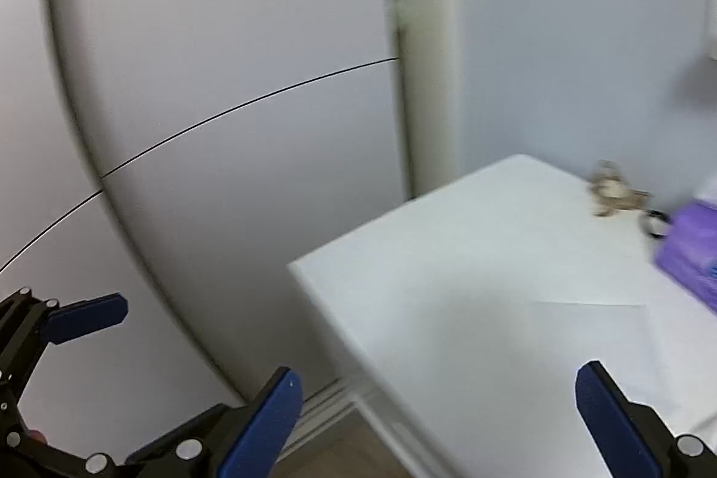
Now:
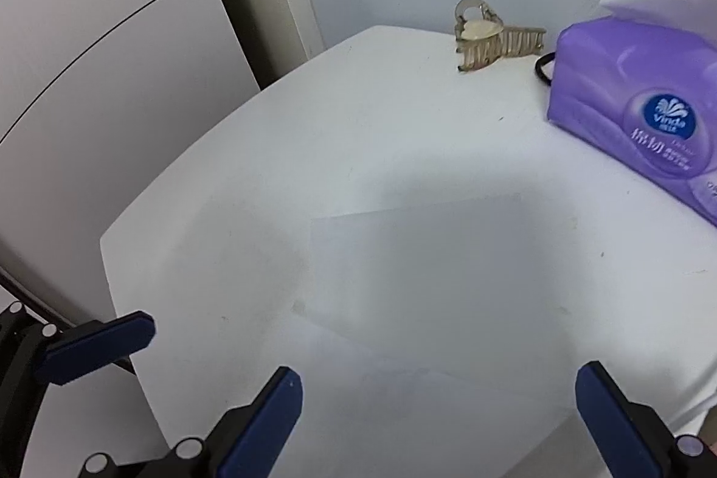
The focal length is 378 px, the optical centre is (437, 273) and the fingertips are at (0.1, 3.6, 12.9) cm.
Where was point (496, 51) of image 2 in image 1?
[621, 206]
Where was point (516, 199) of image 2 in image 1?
[640, 309]
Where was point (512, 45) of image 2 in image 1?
[631, 203]
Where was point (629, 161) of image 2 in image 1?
[697, 291]
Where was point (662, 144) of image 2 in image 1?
out of view
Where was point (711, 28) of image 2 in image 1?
out of view
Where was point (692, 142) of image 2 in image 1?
out of view
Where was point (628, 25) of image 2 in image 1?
[709, 212]
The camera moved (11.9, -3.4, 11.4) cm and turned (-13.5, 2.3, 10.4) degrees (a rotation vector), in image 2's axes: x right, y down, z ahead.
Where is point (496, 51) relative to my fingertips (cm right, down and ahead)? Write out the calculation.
Match in image 1: (621, 206)
Lens distortion: too large to triangulate
Depth ≈ 24.0 cm
Right of the camera ≈ 4.4 cm
Down from the camera ≈ -16.3 cm
From the fingertips = (right, down, depth) − fingertips = (4.4, -16.3, 24.0) − (0.1, 3.6, 12.9) = (4.3, -19.9, 11.1) cm
Between the fingers? no
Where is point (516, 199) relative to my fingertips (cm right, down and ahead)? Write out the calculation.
Match in image 1: (640, 309)
Lens distortion: too large to triangulate
Depth ≈ 17.4 cm
Right of the camera = (x − centre x) × depth / focal length = (516 − 437) × 17.4 / 378 = 3.6 cm
Down from the camera = (y − centre y) × depth / focal length = (199 − 273) × 17.4 / 378 = -3.4 cm
From the fingertips = (right, down, depth) − fingertips = (3.6, -3.4, 17.4) − (0.1, 3.6, 12.9) = (3.5, -7.0, 4.5) cm
Between the fingers? no
